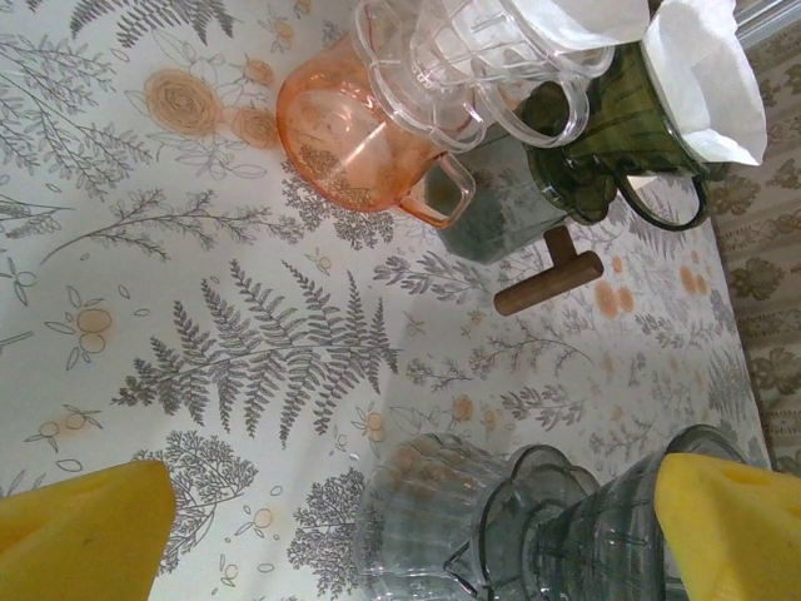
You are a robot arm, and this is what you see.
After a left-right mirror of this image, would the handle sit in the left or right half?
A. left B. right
A
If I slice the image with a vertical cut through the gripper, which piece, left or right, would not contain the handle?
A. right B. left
B
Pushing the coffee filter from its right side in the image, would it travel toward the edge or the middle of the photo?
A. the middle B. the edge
A
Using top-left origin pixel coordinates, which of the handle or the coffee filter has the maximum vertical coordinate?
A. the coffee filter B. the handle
B
